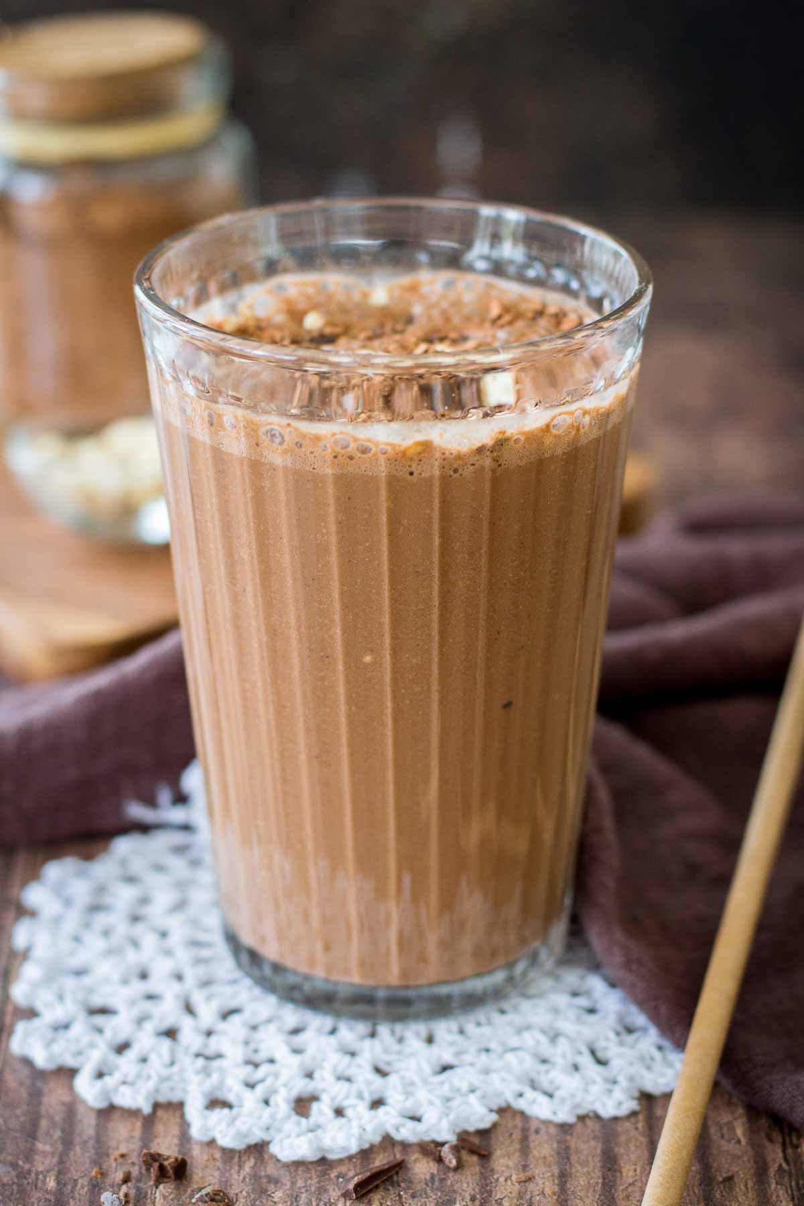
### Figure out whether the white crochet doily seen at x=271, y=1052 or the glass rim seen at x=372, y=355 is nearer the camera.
glass rim

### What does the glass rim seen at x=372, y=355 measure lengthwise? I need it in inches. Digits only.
3.1

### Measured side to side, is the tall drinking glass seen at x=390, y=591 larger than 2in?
yes

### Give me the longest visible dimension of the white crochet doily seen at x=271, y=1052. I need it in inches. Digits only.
4.6

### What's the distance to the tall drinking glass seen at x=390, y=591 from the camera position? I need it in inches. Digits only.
13.3

